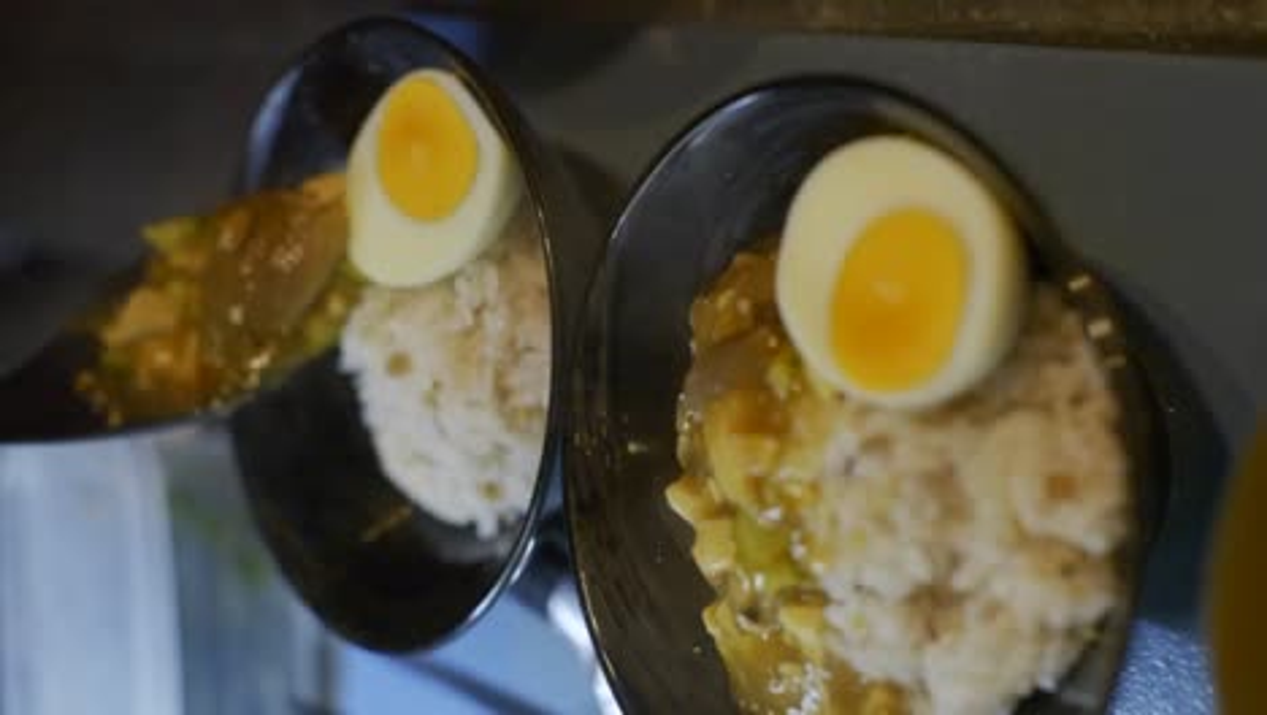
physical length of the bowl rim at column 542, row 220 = 145mm
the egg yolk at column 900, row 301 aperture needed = 26mm
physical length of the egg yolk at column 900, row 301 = 38mm
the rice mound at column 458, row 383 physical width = 66mm
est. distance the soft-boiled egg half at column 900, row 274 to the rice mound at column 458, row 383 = 146mm
